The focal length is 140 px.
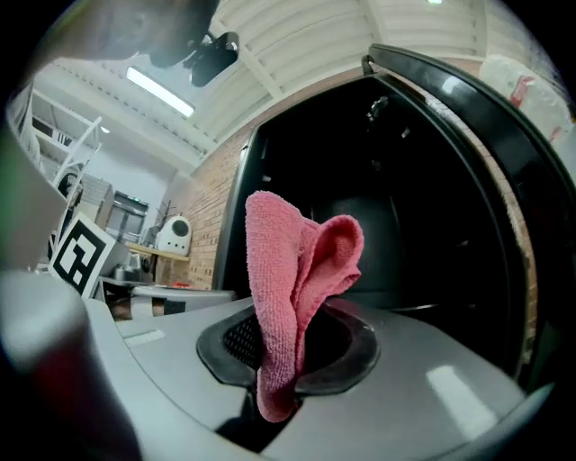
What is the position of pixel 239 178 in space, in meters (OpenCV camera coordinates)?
(-0.102, -0.092, 0.252)

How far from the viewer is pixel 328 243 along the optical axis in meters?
0.09

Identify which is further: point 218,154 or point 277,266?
point 218,154

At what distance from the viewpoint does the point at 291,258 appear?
0.07 meters

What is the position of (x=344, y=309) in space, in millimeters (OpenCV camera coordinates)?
(30, 47, 67)

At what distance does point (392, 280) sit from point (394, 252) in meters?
0.08

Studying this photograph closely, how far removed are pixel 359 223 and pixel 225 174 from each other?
1.33m

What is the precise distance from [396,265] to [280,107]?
163.8 centimetres

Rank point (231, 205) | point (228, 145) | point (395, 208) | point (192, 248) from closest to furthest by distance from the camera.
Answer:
point (231, 205) → point (395, 208) → point (192, 248) → point (228, 145)

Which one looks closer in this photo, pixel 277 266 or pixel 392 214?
pixel 277 266

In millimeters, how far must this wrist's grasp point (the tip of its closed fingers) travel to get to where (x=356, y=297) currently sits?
342

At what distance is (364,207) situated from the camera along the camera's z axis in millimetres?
415

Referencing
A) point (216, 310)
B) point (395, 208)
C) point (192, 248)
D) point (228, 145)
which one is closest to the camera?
point (216, 310)

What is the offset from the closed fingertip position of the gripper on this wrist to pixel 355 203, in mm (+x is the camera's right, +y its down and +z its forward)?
(223, -129, 329)

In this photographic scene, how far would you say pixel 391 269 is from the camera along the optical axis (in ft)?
1.04

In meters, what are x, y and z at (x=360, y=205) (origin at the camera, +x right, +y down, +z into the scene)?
(0.229, -0.065, 0.423)

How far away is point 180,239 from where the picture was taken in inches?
42.94

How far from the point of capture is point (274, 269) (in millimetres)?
62

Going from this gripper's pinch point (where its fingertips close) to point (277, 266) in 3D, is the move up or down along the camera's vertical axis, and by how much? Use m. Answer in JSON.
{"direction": "up", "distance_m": 0.033}

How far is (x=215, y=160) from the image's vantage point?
1641 millimetres

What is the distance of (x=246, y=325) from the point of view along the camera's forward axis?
0.198 ft

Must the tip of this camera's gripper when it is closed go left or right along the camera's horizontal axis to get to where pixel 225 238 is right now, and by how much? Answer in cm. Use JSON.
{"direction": "left", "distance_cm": 10.1}

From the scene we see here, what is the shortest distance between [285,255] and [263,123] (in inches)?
14.76

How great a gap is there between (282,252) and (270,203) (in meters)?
0.03

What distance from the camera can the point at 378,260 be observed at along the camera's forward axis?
13.63 inches

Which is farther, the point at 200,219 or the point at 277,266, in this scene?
the point at 200,219
